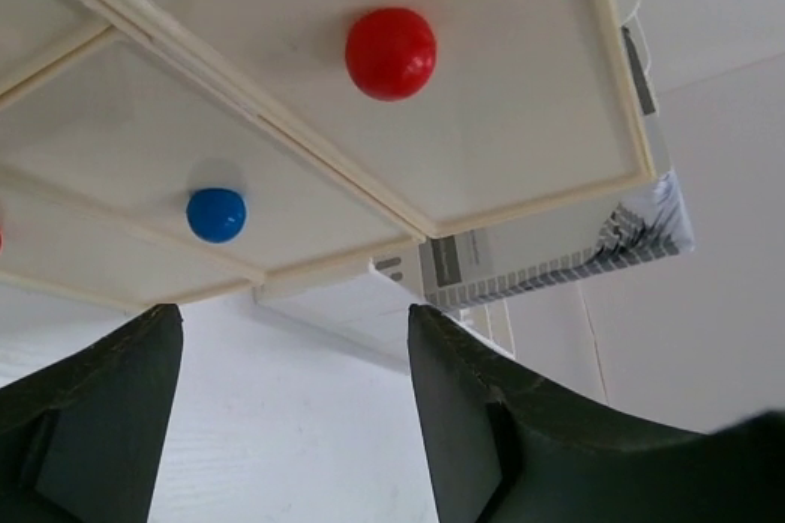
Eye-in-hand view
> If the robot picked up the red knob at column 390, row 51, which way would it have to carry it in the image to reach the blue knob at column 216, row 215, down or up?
Down
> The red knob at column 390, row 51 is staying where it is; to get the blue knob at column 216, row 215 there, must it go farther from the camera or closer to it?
Closer
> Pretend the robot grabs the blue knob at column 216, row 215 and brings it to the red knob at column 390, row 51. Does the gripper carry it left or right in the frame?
Right
